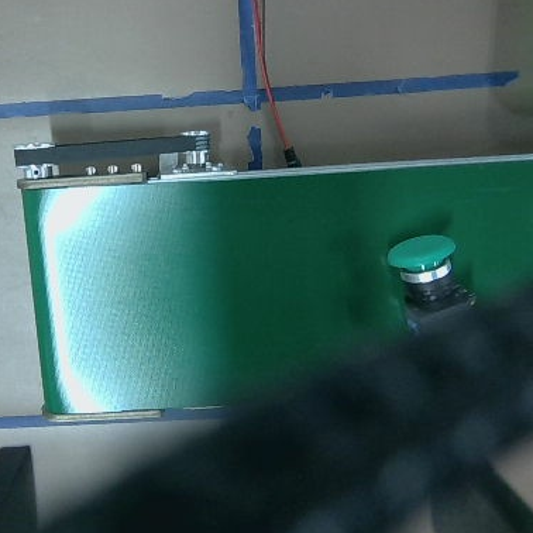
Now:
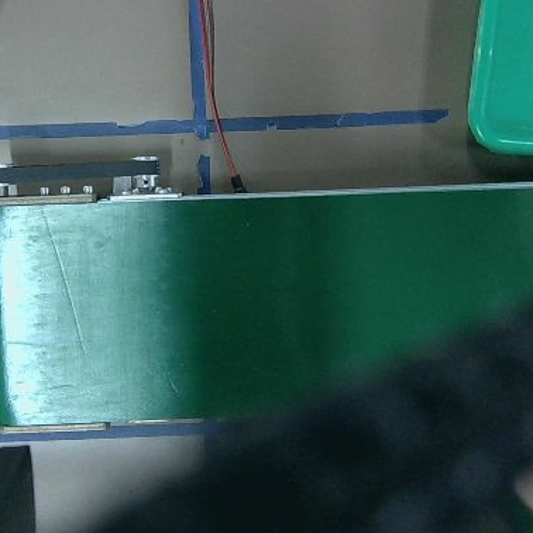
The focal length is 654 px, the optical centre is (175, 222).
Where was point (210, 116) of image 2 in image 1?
[261, 85]
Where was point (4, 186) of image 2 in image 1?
[48, 167]
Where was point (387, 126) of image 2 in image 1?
[452, 91]
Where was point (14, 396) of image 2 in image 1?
[64, 382]
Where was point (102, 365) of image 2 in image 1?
[154, 352]
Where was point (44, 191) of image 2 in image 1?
[90, 170]
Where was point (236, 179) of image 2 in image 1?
[289, 152]
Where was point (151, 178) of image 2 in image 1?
[201, 154]
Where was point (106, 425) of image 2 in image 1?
[160, 412]
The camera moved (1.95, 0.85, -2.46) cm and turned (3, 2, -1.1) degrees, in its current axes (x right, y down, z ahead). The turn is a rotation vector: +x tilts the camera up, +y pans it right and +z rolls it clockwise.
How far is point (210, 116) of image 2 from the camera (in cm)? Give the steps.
Same point in image 1: (261, 85)
Lens distortion: small
Corrected for the turn = (261, 85) rotated by (-3, -2, 1.1) degrees = (239, 122)
Disparity in x = 239 - 210 = 29 px
Pixels from centre = 239 - 175 = 64 px
Depth = (focal length * move right - pixels from centre * move ahead) / disparity = (654 * 1.95 - 64 * (-2.46)) / 29 = (1275.3 - (-157.44)) / 29 = 1432.74 / 29 = 49.4 cm
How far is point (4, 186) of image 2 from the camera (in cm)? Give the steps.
Same point in image 1: (48, 167)
Lens distortion: small
Corrected for the turn = (48, 167) rotated by (-3, -2, 1.1) degrees = (25, 198)
Disparity in x = 25 - 4 = 21 px
Pixels from centre = 25 - 175 = -150 px
Depth = (focal length * move right - pixels from centre * move ahead) / disparity = (654 * 1.95 - (-150) * (-2.46)) / 21 = (1275.3 - 369) / 21 = 906.3 / 21 = 43.2 cm
